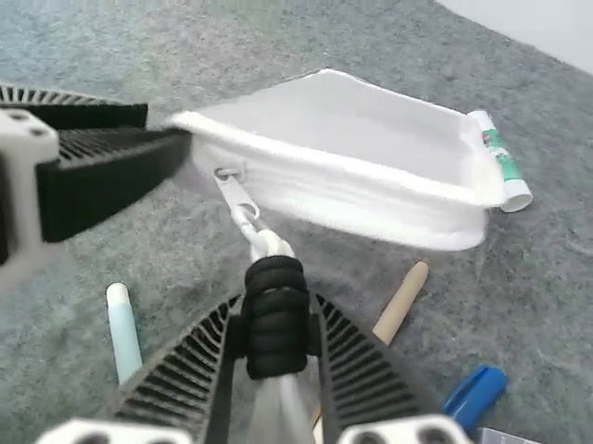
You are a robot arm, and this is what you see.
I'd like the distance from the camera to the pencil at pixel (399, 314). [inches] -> 9.1 inches.
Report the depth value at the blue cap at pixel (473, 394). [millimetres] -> 206 millimetres.
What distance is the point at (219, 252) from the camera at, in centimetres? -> 26.5 centimetres.
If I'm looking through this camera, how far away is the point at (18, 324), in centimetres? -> 23.9 centimetres.
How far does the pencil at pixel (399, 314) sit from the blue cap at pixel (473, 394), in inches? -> 2.0 inches.
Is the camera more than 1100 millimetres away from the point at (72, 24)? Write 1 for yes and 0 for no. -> 0
